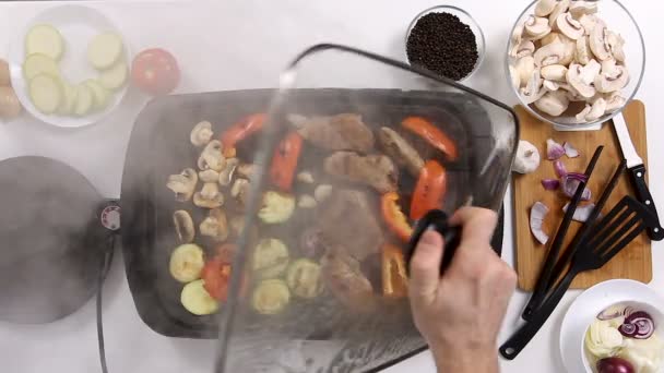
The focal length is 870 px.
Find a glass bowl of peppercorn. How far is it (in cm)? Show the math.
Location: (446, 43)
Edge pixels: (410, 25), (482, 60)
Size in the image = sqrt((482 - 410)**2 + (60 - 25)**2) = 80 px
Real size ~ 12.1 cm
Depth = focal length * real size / size in the image = 870 * 12.1 / 80 = 131.6 cm
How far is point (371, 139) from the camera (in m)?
1.02
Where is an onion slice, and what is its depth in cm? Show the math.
Location: (538, 221)
Edge pixels: (537, 202), (540, 242)
Size in the image = sqrt((540 - 537)**2 + (242 - 202)**2) = 40 px
Real size ~ 6.3 cm
Depth = focal length * real size / size in the image = 870 * 6.3 / 40 = 137.0 cm
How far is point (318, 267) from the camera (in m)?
1.00
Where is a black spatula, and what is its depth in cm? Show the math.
Location: (588, 260)
Edge pixels: (502, 356), (640, 203)
Size in the image = sqrt((640 - 502)**2 + (356 - 203)**2) = 206 px
Real size ~ 31.7 cm
Depth = focal length * real size / size in the image = 870 * 31.7 / 206 = 133.9 cm
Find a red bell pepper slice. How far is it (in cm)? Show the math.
Location: (429, 190)
Edge pixels: (417, 219), (439, 164)
Size in the image = sqrt((439 - 417)**2 + (219 - 164)**2) = 59 px
Real size ~ 7.0 cm
Depth = focal length * real size / size in the image = 870 * 7.0 / 59 = 103.2 cm
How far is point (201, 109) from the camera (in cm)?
129.5
